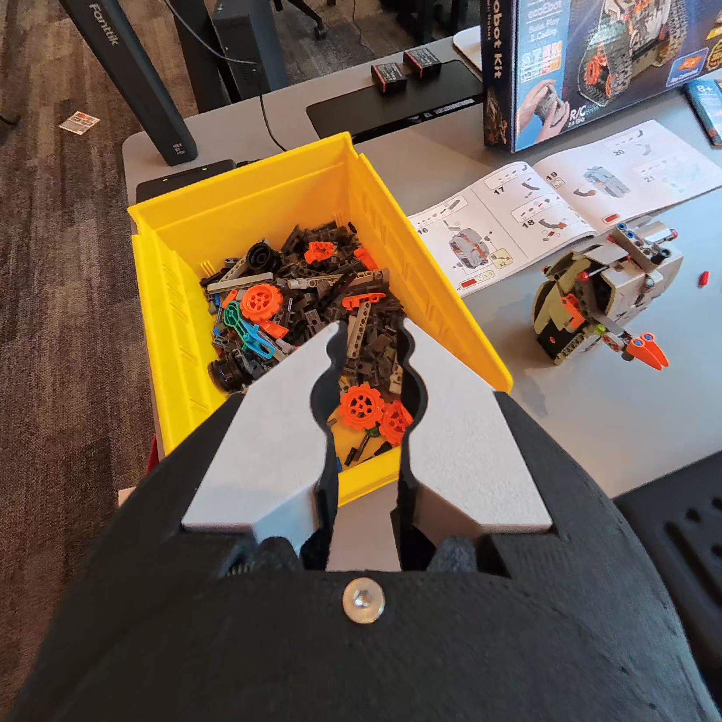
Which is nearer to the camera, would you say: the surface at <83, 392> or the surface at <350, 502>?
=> The surface at <350, 502>
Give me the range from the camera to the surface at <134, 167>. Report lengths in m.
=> Approx. 0.503 meters
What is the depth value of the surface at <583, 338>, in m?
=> Approx. 0.274 meters
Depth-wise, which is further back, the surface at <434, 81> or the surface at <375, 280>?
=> The surface at <434, 81>
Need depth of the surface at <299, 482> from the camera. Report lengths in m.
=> Approx. 0.072 meters
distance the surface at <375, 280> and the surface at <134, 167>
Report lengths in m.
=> Approx. 0.414 meters
